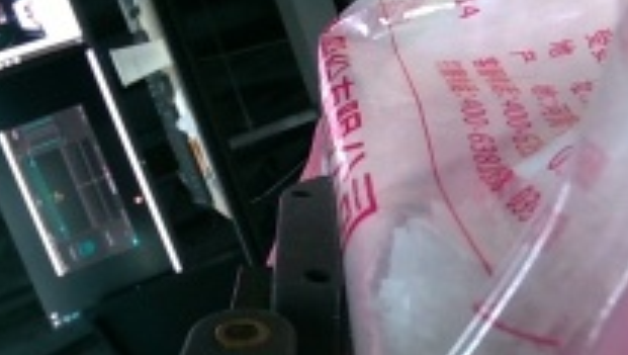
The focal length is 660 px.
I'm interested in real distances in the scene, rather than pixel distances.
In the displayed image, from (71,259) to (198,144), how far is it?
682 millimetres

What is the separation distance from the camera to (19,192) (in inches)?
71.16

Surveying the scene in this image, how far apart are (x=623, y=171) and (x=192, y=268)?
194.4cm

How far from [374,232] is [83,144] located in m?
1.837

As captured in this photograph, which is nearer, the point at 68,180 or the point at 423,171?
the point at 423,171

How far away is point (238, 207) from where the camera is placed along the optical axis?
4.563ft

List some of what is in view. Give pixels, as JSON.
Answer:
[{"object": "bag", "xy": [538, 223]}]

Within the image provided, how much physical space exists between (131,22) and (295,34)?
0.393m

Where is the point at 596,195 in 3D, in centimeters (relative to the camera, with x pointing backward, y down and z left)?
(-6.3, 0.2, -2.7)

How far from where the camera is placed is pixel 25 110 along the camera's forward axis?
178.2cm

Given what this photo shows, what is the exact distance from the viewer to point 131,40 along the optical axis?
159.3 cm

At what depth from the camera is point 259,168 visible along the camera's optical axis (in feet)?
6.384

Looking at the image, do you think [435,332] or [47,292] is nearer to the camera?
[435,332]

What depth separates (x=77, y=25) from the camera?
1.798 meters

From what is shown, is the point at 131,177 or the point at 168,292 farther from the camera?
the point at 168,292

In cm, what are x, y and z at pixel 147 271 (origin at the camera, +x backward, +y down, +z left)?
(-190.7, 27.5, 48.2)

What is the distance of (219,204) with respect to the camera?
1504mm

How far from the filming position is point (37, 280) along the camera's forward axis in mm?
1856
